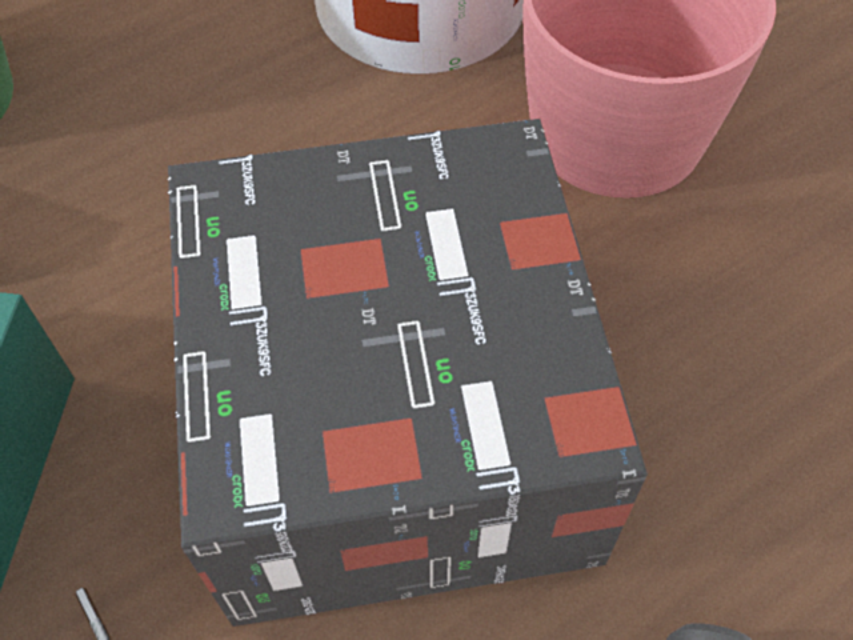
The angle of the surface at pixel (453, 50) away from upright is 1 deg.
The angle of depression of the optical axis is 58 deg.
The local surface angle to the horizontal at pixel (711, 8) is 84 deg.
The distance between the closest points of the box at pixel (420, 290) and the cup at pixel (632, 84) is 0.028 m.
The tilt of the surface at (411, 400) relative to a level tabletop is 0 deg.
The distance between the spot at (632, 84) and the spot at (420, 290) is 0.100 m.
